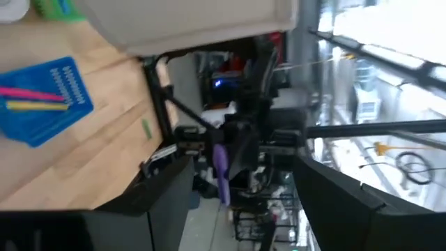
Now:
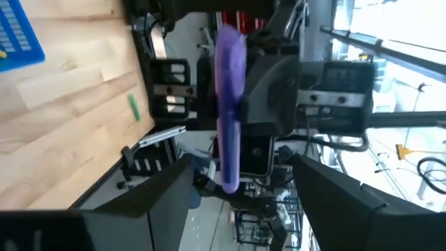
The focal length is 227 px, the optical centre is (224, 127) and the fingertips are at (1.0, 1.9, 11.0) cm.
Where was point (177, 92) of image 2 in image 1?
[193, 146]
